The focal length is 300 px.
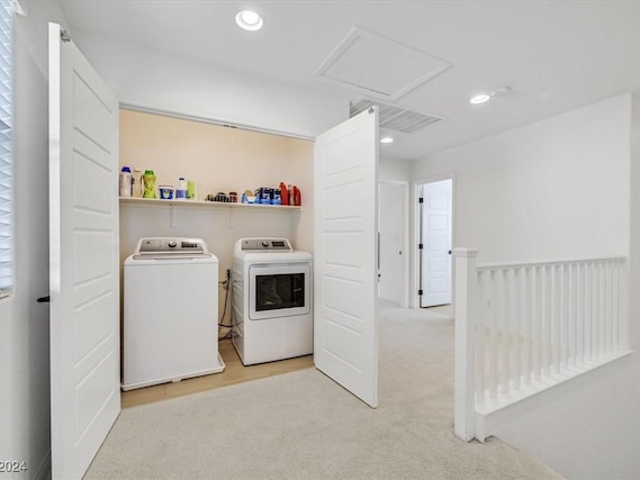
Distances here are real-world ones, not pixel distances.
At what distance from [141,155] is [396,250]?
159 inches

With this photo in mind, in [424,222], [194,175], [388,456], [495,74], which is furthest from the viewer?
[424,222]

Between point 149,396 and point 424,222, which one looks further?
point 424,222

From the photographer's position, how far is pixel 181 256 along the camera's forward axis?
8.31 feet

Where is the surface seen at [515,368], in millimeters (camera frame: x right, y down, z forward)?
(1382, 905, 2136)

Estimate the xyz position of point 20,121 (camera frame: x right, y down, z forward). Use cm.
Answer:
(-127, -50, 130)

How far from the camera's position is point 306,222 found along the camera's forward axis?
3330 mm

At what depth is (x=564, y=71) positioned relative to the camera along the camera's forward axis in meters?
2.42

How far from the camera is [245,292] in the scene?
274 cm

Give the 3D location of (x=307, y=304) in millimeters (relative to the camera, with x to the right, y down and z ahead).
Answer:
(-121, 625, 2968)

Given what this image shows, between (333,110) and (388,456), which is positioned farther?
(333,110)

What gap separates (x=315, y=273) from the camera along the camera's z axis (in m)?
2.72

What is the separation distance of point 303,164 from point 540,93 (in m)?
2.36

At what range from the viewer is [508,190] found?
3.74 metres

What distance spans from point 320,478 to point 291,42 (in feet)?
8.44

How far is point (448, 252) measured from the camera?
5230 millimetres

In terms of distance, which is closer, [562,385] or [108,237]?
[108,237]

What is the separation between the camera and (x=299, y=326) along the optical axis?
116 inches

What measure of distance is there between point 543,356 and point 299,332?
2.01 meters

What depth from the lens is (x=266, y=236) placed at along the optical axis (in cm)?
374

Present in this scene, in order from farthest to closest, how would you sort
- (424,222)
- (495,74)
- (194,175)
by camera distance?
(424,222), (194,175), (495,74)

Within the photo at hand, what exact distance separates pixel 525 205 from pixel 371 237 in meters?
2.61

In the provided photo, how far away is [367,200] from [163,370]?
204cm
